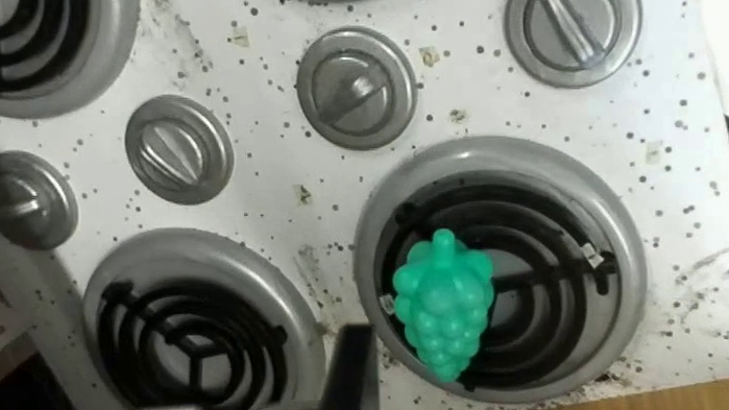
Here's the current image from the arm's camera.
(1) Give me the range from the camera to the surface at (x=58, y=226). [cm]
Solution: About 41.6 centimeters
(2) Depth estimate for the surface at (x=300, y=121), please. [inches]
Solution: About 14.2 inches
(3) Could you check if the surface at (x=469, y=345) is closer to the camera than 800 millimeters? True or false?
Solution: True
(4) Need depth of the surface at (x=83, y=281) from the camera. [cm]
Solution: About 43.1 centimeters
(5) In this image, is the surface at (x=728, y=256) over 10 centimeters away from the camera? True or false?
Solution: True
